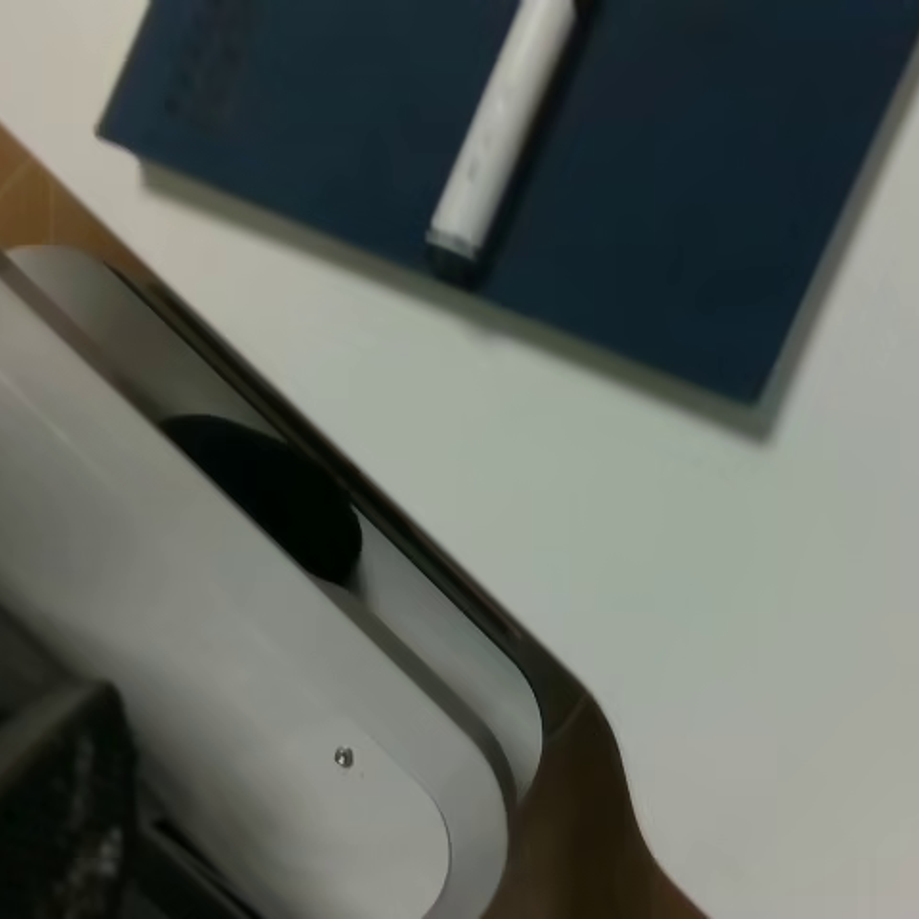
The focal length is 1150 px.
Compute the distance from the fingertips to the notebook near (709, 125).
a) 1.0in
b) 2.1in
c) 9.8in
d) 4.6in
c) 9.8in
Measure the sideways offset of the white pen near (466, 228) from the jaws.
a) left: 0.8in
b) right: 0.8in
a) left: 0.8in
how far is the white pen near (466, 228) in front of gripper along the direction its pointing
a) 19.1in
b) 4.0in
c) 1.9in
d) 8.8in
d) 8.8in
